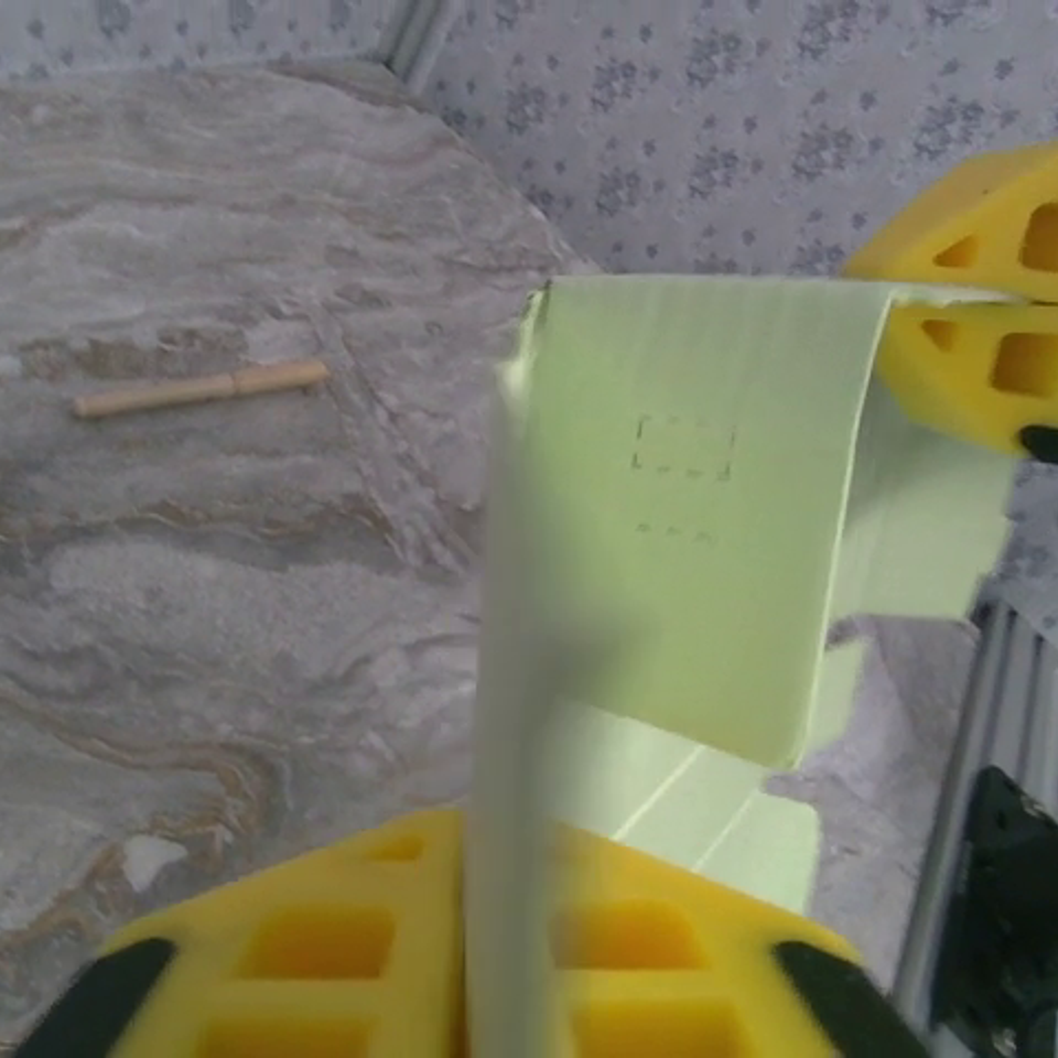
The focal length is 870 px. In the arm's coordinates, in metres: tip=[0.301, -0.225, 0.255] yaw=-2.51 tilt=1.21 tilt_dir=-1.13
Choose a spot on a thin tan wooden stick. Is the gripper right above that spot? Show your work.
Thin tan wooden stick: pixel (197, 391)
Going straight down, the gripper lands: below the picture
Error right in the picture ≈ -0.041 m
Error up in the picture ≈ 0.301 m
Picture right, in the arm's axes = (cos(yaw), sin(yaw)) = (cos(-2.51), sin(-2.51)) = (-0.807, -0.590)
Picture up, in the arm's axes = (-sin(yaw), cos(yaw)) = (0.590, -0.807)
Move = error right × picture right + error up × picture up = -0.041 × (-0.807, -0.590) + 0.301 × (0.590, -0.807) = (0.211, -0.219) m
Goal = tip + move = (0.301, -0.225) + (0.211, -0.219) = (0.512, -0.444) m
Length of the move = √(0.211² + (-0.219)²) = 0.304 m
Lined up (within 0.02 m)? 0.304 ≥ 0.02, so no
